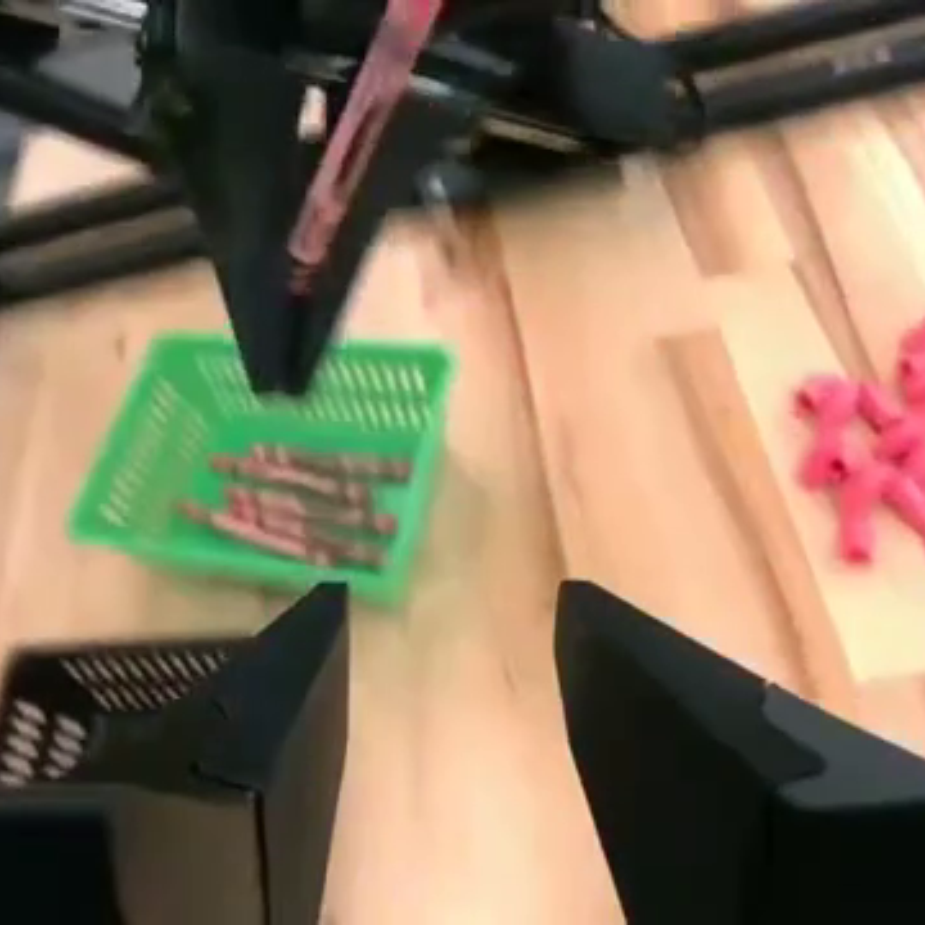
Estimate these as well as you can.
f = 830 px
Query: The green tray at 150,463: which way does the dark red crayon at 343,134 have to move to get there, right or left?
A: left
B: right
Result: A
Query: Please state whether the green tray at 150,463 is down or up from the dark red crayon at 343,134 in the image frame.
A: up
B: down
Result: B
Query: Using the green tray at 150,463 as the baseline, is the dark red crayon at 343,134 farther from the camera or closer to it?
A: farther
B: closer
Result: B
